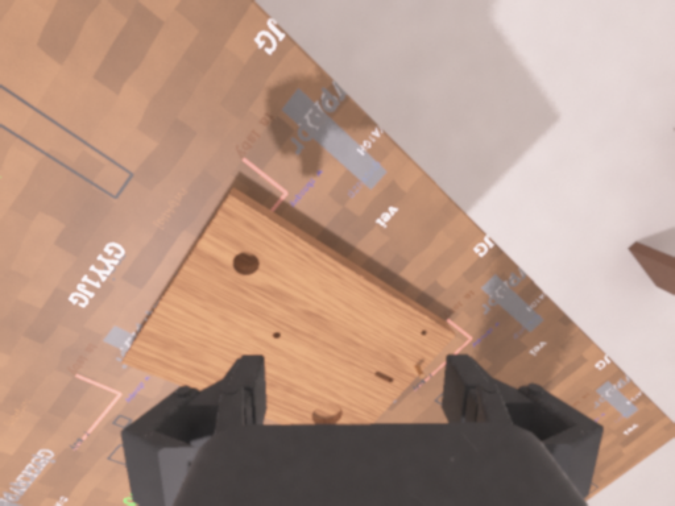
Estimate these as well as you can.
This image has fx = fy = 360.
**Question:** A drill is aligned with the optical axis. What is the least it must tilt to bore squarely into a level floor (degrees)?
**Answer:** 26

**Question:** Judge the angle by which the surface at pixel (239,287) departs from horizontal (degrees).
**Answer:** 0

